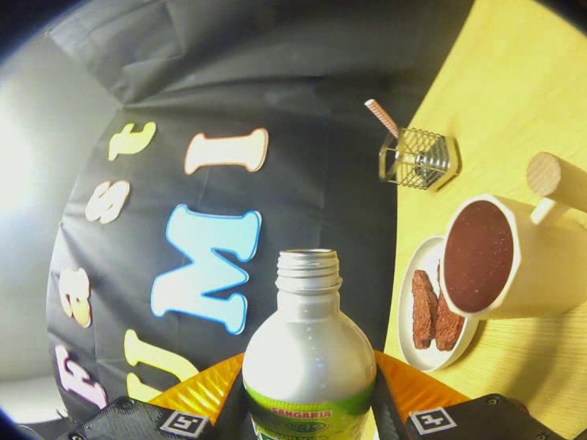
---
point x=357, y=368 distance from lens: 8.7 cm
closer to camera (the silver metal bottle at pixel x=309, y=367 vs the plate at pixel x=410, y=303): the silver metal bottle
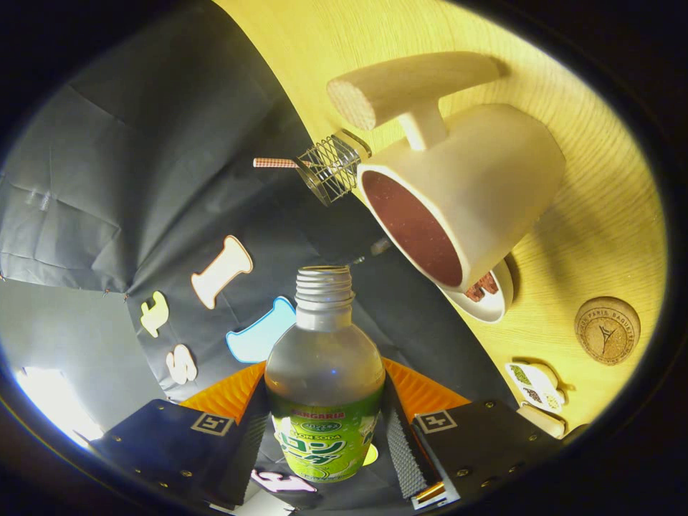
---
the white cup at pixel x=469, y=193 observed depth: 5.9 cm
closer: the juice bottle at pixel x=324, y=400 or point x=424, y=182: point x=424, y=182
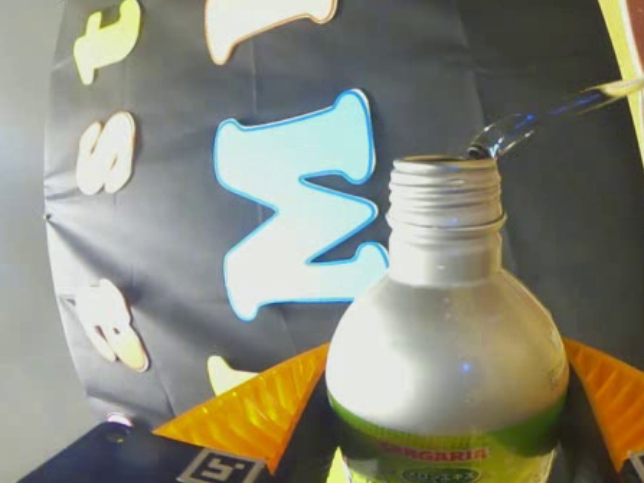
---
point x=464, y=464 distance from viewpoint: 9.9 cm
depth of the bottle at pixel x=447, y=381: 9.6 cm
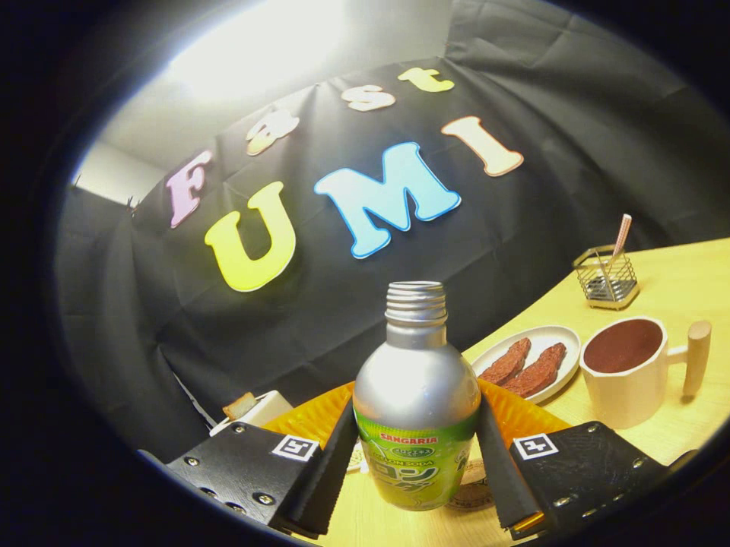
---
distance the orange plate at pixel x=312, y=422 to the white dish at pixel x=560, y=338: 38.7 cm
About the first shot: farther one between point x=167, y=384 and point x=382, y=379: point x=167, y=384
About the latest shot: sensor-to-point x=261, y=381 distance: 62.7 cm
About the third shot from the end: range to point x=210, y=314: 67.1 cm
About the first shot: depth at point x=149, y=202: 72.1 cm
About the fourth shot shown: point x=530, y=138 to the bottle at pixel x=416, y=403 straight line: 96.2 cm
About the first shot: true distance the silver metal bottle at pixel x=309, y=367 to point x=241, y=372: 4.4 cm
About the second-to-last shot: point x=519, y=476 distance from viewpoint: 10.4 cm
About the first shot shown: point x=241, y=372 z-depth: 10.5 cm
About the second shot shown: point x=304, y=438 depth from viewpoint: 8.6 cm
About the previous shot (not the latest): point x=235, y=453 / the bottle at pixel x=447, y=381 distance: 5.1 cm
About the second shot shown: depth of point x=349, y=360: 9.5 cm
